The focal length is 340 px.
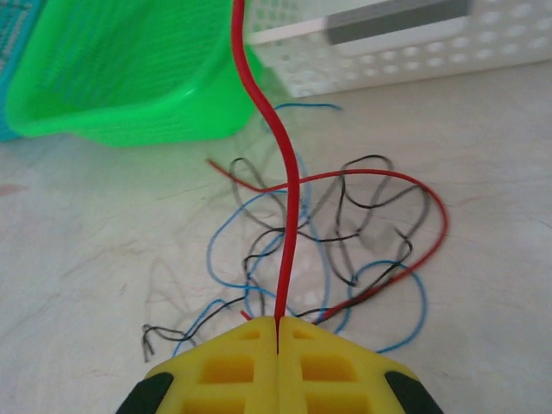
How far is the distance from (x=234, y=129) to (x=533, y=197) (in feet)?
0.748

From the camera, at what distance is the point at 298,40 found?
22.2cm

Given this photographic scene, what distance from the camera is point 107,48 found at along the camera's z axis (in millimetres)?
408

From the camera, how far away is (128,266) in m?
0.320

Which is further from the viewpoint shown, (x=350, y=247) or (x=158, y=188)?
(x=158, y=188)

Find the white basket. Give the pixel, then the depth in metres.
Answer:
(388, 44), 0.217 metres

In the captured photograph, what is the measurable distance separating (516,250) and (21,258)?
1.584 feet

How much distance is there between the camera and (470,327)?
193 millimetres

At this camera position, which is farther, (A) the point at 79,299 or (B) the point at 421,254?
(A) the point at 79,299

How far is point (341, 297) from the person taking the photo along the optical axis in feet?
0.753

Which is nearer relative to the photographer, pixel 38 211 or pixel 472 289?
pixel 472 289

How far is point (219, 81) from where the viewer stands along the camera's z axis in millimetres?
231

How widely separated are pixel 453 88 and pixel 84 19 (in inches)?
15.61

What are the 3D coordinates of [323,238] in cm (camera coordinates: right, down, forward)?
(3.7, 2.2, 24.9)

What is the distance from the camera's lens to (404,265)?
22.0 cm

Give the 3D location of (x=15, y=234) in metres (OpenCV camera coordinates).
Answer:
(-0.319, 0.032, 0.418)

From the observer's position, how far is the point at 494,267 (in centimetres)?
19.9

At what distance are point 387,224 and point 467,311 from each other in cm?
7.0
